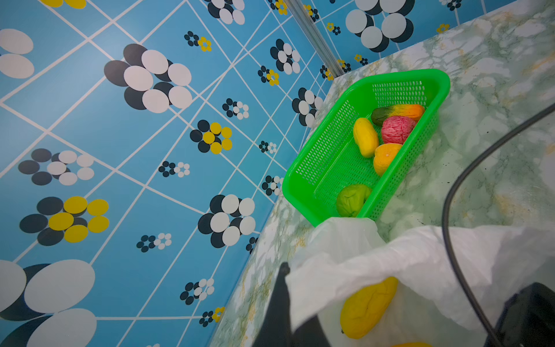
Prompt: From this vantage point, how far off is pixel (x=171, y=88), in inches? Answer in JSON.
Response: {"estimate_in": 19.9}

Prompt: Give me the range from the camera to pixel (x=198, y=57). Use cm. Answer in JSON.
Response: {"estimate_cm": 54.5}

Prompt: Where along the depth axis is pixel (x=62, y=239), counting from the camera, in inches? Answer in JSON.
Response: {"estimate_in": 15.3}

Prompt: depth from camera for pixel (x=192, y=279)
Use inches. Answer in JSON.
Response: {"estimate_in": 20.8}

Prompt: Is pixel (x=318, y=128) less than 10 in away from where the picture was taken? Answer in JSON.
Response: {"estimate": false}

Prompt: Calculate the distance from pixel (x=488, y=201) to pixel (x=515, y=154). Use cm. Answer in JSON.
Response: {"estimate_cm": 8.4}

